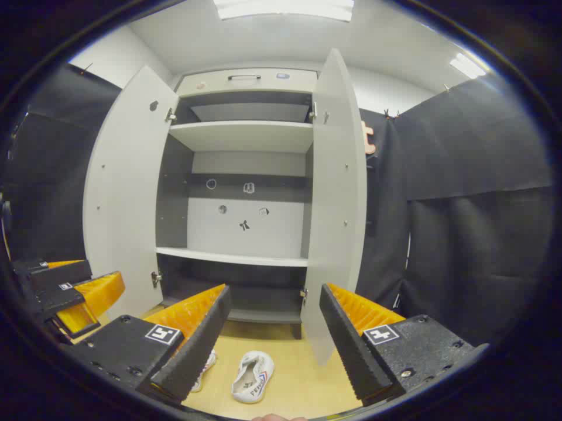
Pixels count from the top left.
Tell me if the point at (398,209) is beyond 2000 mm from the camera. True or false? false
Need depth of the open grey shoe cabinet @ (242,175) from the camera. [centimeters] 78.2 cm
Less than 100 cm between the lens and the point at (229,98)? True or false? true
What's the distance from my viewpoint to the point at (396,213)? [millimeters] 1069 mm
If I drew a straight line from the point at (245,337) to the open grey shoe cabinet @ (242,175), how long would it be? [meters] 0.717 m
